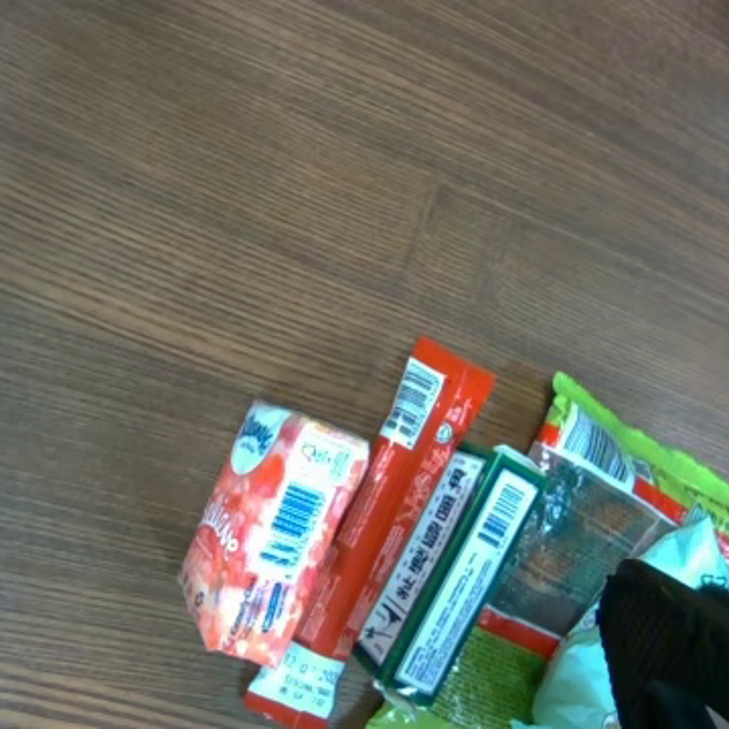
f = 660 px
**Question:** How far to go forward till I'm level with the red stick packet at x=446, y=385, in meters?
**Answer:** 0.154 meters

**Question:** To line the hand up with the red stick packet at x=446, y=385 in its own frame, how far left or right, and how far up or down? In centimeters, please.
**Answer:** right 6.5 centimeters / down 4.6 centimeters

